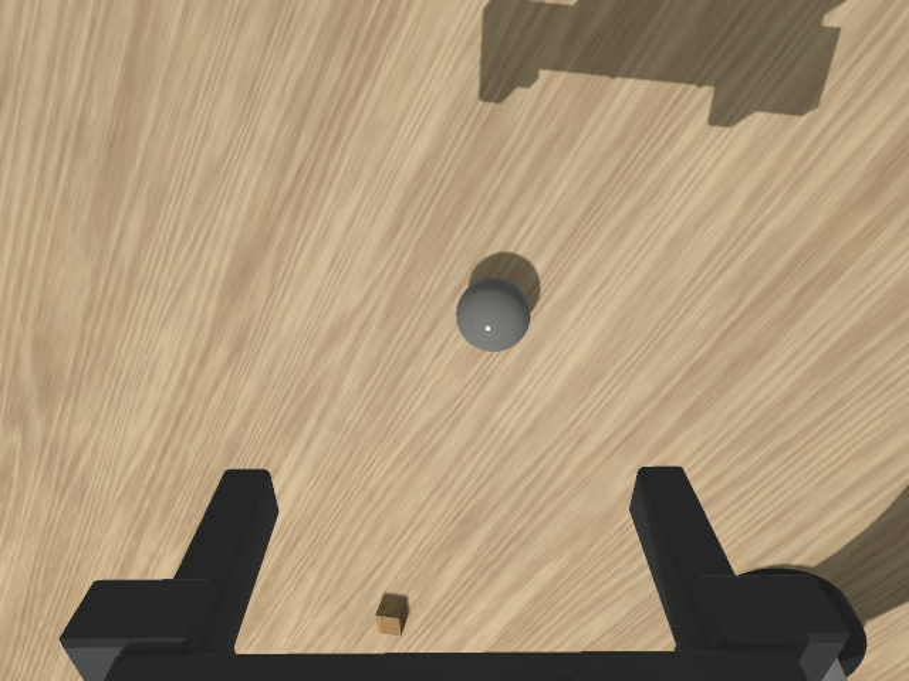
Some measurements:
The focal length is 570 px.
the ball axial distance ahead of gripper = 6 inches
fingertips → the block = 13 inches
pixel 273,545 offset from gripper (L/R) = Left: 5 inches
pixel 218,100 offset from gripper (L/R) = Left: 5 inches
